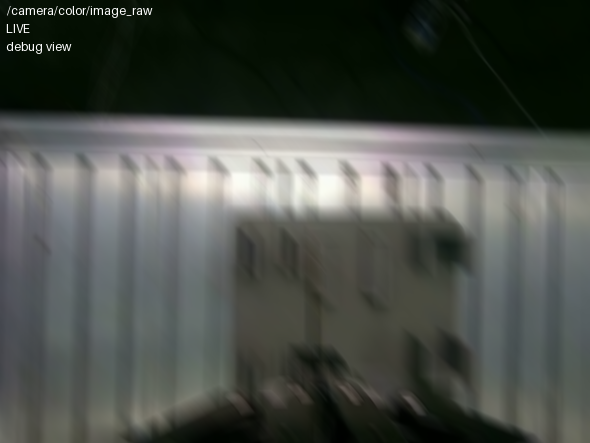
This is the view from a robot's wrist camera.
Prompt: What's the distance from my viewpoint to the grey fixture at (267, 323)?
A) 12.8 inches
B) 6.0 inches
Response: A)

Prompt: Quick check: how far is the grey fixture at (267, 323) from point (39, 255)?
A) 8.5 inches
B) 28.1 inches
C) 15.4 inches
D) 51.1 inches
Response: A)

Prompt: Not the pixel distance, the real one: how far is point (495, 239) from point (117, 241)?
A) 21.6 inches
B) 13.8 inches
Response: B)

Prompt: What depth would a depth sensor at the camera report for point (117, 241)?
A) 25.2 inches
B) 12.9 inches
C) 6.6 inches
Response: B)

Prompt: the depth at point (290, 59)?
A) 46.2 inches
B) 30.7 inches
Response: A)

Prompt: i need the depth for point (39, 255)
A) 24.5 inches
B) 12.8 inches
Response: B)

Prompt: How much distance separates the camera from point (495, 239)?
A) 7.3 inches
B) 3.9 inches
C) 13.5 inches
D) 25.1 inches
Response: C)

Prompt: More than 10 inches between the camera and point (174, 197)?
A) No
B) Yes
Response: B)

